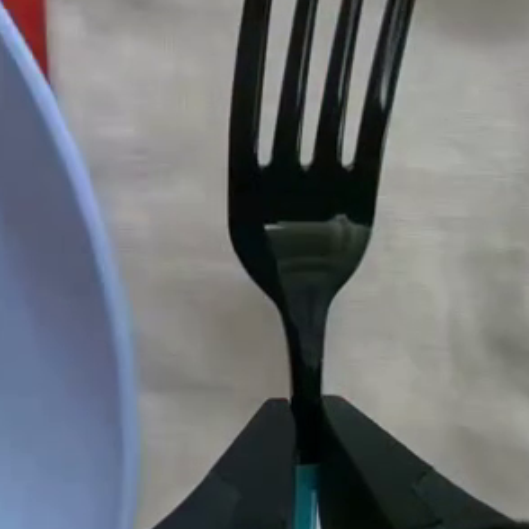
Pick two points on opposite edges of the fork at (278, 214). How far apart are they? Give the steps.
Actual size ≈ 2.4 cm
Edge pixels: (229, 206), (369, 231)
Apparent size = √((369 − 229)² + (231 − 206)²) = 142 px
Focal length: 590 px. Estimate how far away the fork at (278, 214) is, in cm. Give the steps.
Depth = focal length × actual size ÷ apparent size = 590 × 2.4 ÷ 142 = 10.0 cm
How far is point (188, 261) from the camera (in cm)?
12.7
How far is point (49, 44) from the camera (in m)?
0.115
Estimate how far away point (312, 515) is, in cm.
9.5
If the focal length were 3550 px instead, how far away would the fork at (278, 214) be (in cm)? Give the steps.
Depth = focal length × actual size ÷ apparent size = 3550 × 2.4 ÷ 142 = 60.0 cm
